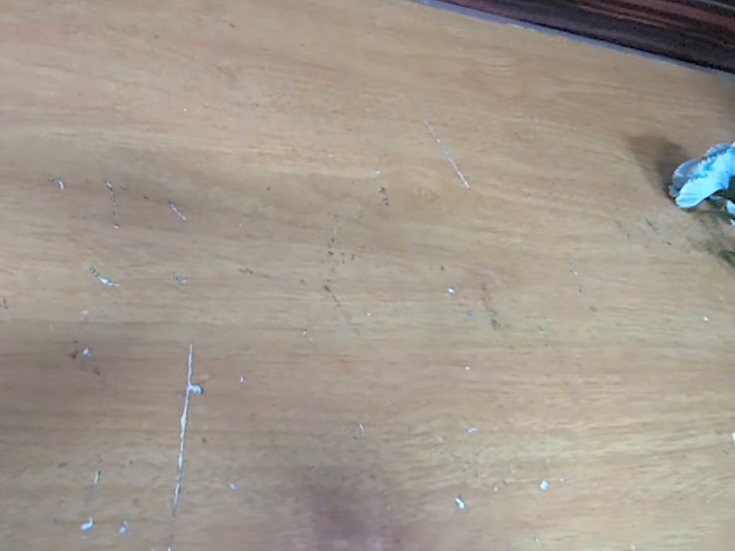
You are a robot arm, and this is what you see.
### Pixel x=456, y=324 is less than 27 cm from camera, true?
no

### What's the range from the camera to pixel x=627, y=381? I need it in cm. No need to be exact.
38 cm

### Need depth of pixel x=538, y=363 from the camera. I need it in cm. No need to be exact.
36 cm

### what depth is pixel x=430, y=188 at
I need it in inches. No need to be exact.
15 in

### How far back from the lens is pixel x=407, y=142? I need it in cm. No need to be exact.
40 cm

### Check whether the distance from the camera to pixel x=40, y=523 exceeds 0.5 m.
no

